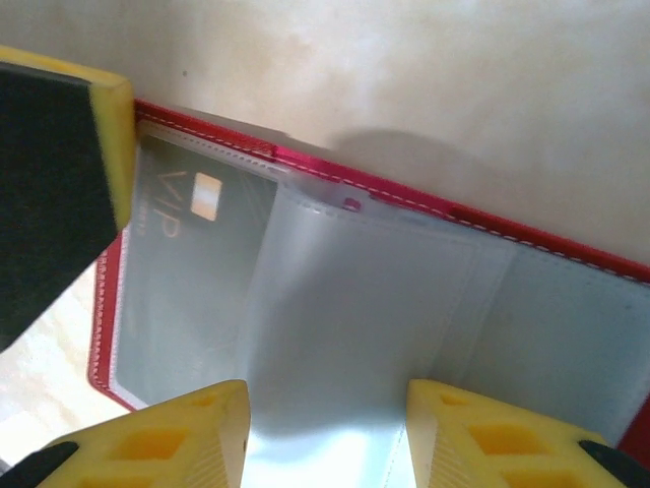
<question>How far off is the surface at [645, 284] from whoever took this picture?
A) 4 inches B) 3 inches</question>
<answer>B</answer>
<question>How far off is the surface at [343, 204] from whoever took this picture?
A) 2 inches B) 3 inches</question>
<answer>B</answer>
<question>Which of these is closer to the viewer: the surface at [294, 322] or the surface at [123, 366]?
A) the surface at [123, 366] B) the surface at [294, 322]</question>
<answer>B</answer>
<question>Tell me the distance from the viewpoint to the surface at [312, 441].
A) 2 inches B) 4 inches C) 7 inches</question>
<answer>B</answer>
<question>If you stretched a string from the surface at [288, 403] straight to the surface at [491, 351], how long would it be? Roughly is fine.</question>
<answer>2 inches</answer>
<question>Depth to the surface at [491, 351], please.
A) 6 inches B) 23 inches C) 12 inches D) 3 inches</question>
<answer>D</answer>
<question>For this image, determine the depth of the surface at [288, 403].
A) 1 inch B) 4 inches C) 2 inches</question>
<answer>B</answer>
